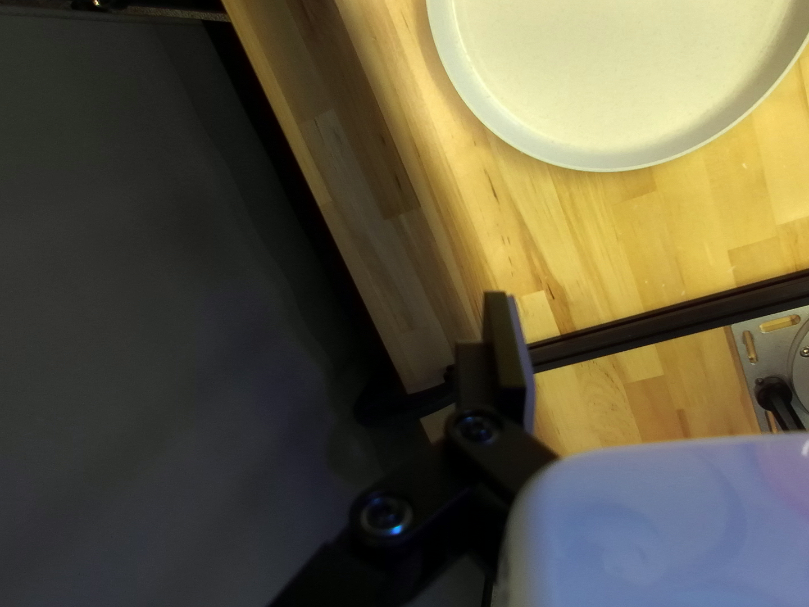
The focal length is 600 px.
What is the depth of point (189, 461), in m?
0.435
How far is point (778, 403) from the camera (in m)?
0.478
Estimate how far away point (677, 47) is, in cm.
40.0
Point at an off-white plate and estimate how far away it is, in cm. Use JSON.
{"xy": [607, 83], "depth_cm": 41.7}
